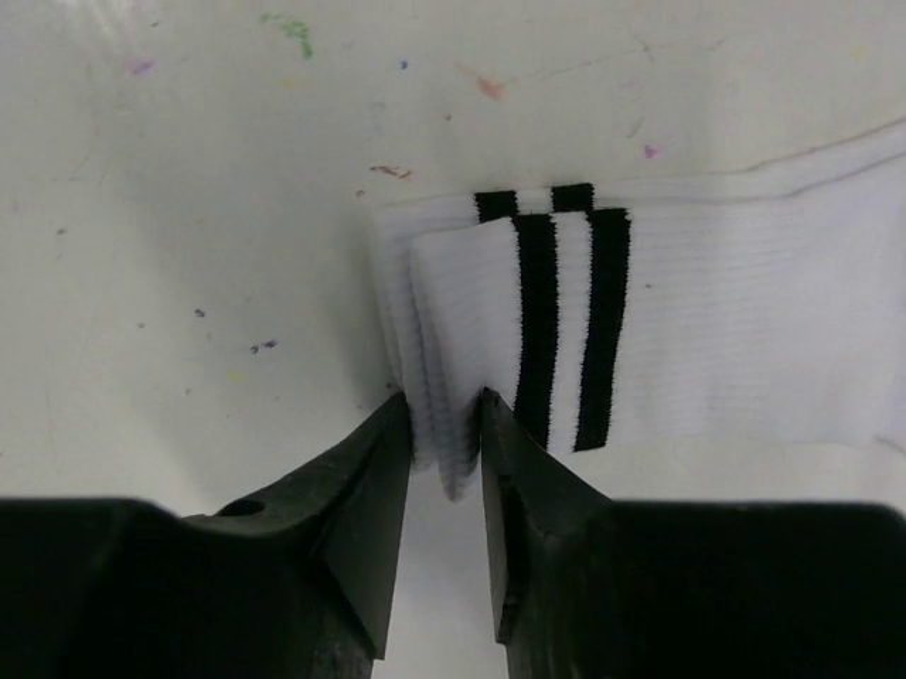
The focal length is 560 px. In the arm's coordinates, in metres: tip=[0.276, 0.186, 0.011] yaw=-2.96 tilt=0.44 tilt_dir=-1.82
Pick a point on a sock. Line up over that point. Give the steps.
Sock: pixel (728, 304)
Going straight down, the gripper lands at: (444, 405)
Error right in the image ≈ 0.078 m
Error up in the image ≈ 0.023 m
Image right, in the arm's axes = (cos(yaw), sin(yaw)) = (cos(-2.96), sin(-2.96)) = (-0.984, -0.181)
Image up, in the arm's axes = (-sin(yaw), cos(yaw)) = (0.181, -0.984)
Move = error right × image right + error up × image up = 0.078 × (-0.984, -0.181) + 0.023 × (0.181, -0.984) = (-0.073, -0.037) m
Target = tip + move = (0.276, 0.186) + (-0.073, -0.037) = (0.203, 0.149) m
Distance to move = √((-0.073)² + (-0.037)²) = 0.082 m
Lined up to begin with (within 0.02 m)? 0.082 ≥ 0.02, so no
